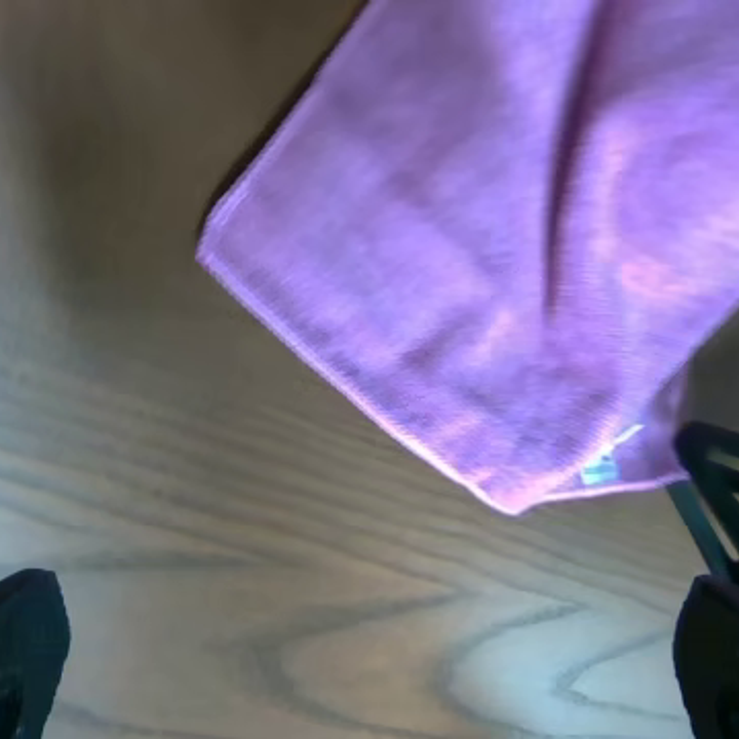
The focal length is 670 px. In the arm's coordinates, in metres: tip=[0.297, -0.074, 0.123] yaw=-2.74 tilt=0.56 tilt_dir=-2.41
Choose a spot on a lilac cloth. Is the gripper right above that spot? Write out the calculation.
Lilac cloth: pixel (516, 206)
Spot straight below the gripper: (140, 372)
Offset right in the picture ~ 0.145 m
Offset up in the picture ~ 0.048 m
Picture right, in the arm's axes = (cos(yaw), sin(yaw)) = (cos(-2.74), sin(-2.74)) = (-0.920, -0.391)
Picture up, in the arm's axes = (-sin(yaw), cos(yaw)) = (0.391, -0.920)
Move = offset right * picture right + offset up * picture up = 0.145 * (-0.920, -0.391) + 0.048 * (0.391, -0.920) = (-0.115, -0.101) m
New position = tip + move = (0.297, -0.074) + (-0.115, -0.101) = (0.182, -0.175) m
Distance to move = sqrt((-0.115)**2 + (-0.101)**2) = 0.153 m
Lined up (within 0.02 m)? 0.153 >= 0.02, so no
